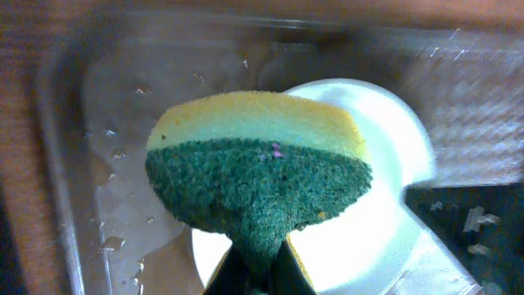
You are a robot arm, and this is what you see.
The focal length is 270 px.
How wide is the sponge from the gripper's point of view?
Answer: 2.1 inches.
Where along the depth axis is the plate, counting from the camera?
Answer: 8.9 inches.
